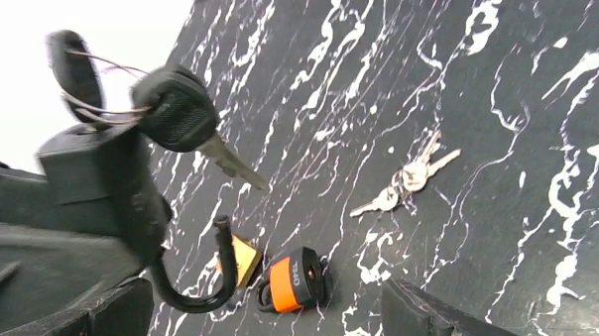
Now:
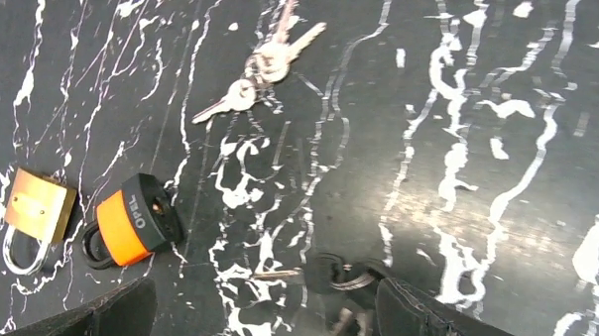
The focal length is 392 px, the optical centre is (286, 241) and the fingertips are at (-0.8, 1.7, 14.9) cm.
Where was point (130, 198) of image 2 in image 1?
[294, 263]
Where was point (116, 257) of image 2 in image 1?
[276, 304]
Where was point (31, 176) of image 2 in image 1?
[237, 240]
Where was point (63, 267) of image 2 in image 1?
[242, 306]
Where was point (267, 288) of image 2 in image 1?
out of view
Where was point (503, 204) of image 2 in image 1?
out of view
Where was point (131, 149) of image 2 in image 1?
[304, 229]
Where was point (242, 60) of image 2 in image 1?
[392, 174]
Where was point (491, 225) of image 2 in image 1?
out of view
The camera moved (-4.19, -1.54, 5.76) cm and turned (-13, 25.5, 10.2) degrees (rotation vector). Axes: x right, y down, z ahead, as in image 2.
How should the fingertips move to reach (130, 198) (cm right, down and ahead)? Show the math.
In image 1: (294, 263)
Lens distortion: small
Corrected for the turn = (294, 263) rotated by (13, -25.5, -10.2) degrees = (103, 185)
Disparity in x = 103 - 130 = -27 px
Pixels from centre = 103 - 286 = -183 px
Depth = (focal length * move right - pixels from centre * move ahead) / disparity = (392 * (-4.19) - (-183) * 5.76) / (-27) = (-1642.48 - (-1054.08)) / (-27) = -588.4 / (-27) = 21.8 cm
Right of the camera = (x - centre x) * depth / focal length = (130 - 286) * 21.8 / 392 = -8.7 cm
Down from the camera = (y - centre y) * depth / focal length = (198 - 241) * 21.8 / 392 = -2.4 cm
From the fingertips = (right, down, depth) - fingertips = (-8.7, -2.4, 21.8) - (-0.8, 1.7, 14.9) = (-7.9, -4.1, 6.9) cm
Between the fingers? no
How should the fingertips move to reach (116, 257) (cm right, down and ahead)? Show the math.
In image 1: (276, 304)
Lens distortion: small
Corrected for the turn = (276, 304) rotated by (13, -25.5, -10.2) degrees = (93, 233)
Disparity in y = 233 - 257 = -24 px
Pixels from centre = 233 - 241 = -8 px
Depth = (focal length * move down - pixels from centre * move ahead) / disparity = (392 * (-1.54) - (-8) * 5.76) / (-24) = (-603.68 - (-46.08)) / (-24) = -557.6 / (-24) = 23.2 cm
Right of the camera = (x - centre x) * depth / focal length = (116 - 286) * 23.2 / 392 = -10.1 cm
Down from the camera = (y - centre y) * depth / focal length = (257 - 241) * 23.2 / 392 = 0.9 cm
From the fingertips = (right, down, depth) - fingertips = (-10.1, 0.9, 23.2) - (-0.8, 1.7, 14.9) = (-9.3, -0.8, 8.3) cm
Between the fingers? no
